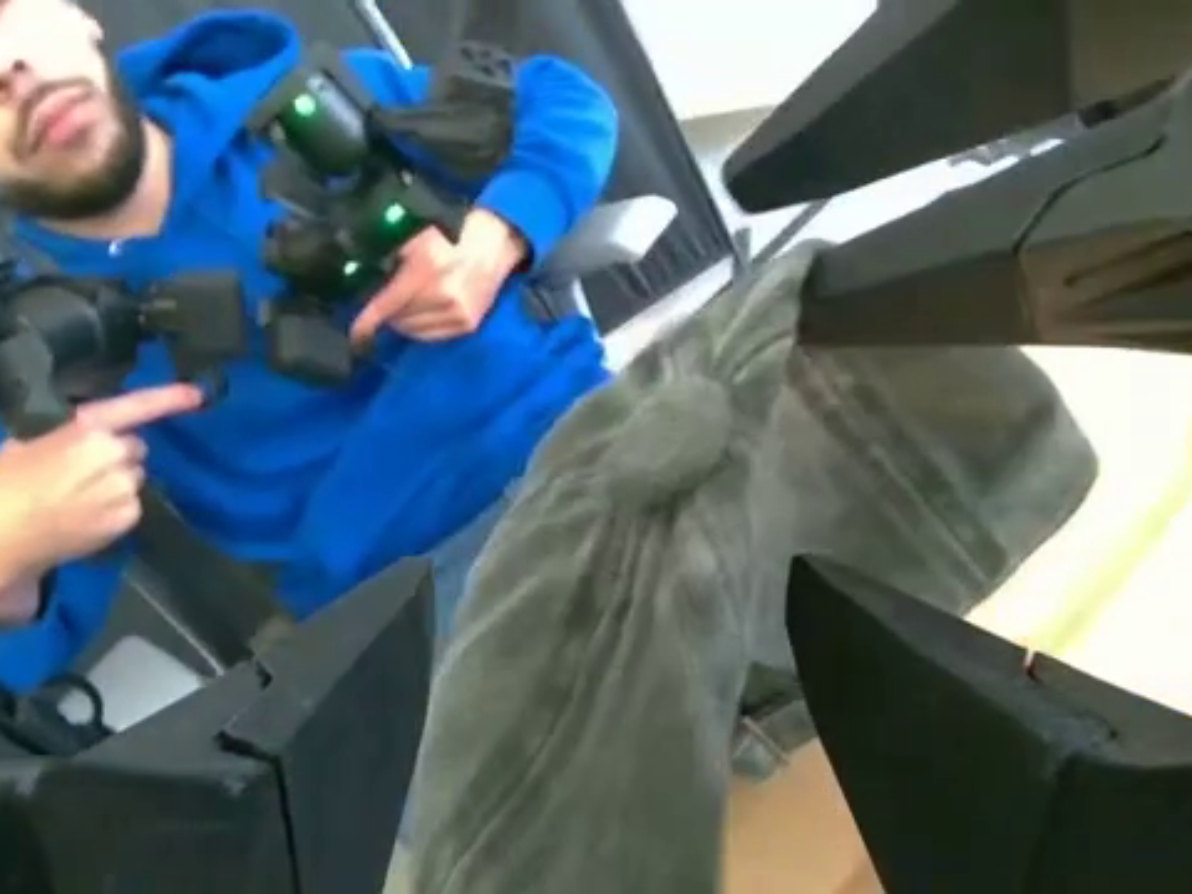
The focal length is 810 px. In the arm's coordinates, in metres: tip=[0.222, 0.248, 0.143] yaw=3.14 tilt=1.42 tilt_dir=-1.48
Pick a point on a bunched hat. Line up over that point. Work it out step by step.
Bunched hat: pixel (636, 547)
Where the gripper would land: (623, 585)
Offset right in the picture ≈ 0.004 m
Offset up in the picture ≈ 0.001 m
Picture right, in the arm's axes = (cos(yaw), sin(yaw)) = (cos(3.14), sin(3.14)) = (-1.000, 0.002)
Picture up, in the arm's axes = (-sin(yaw), cos(yaw)) = (-0.002, -1.000)
Move = offset right × picture right + offset up × picture up = 0.004 × (-1.000, 0.002) + 0.001 × (-0.002, -1.000) = (-0.004, -0.001) m
Goal = tip + move = (0.222, 0.248) + (-0.004, -0.001) = (0.218, 0.247) m
Distance to move = √((-0.004)² + (-0.001)²) = 0.004 m
Lined up to begin with (within 0.02 m)? 0.004 < 0.02, so yes
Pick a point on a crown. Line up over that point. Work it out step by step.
Crown: pixel (607, 619)
Where the gripper would land: (623, 585)
Offset right in the picture ≈ -0.003 m
Offset up in the picture ≈ -0.006 m
Picture right, in the arm's axes = (cos(yaw), sin(yaw)) = (cos(3.14), sin(3.14)) = (-1.000, 0.002)
Picture up, in the arm's axes = (-sin(yaw), cos(yaw)) = (-0.002, -1.000)
Move = offset right × picture right + offset up × picture up = -0.003 × (-1.000, 0.002) + (-0.006) × (-0.002, -1.000) = (0.003, 0.006) m
Goal = tip + move = (0.222, 0.248) + (0.003, 0.006) = (0.225, 0.254) m
Distance to move = √(0.003² + 0.006²) = 0.007 m
Lined up to begin with (within 0.02 m)? 0.007 < 0.02, so yes
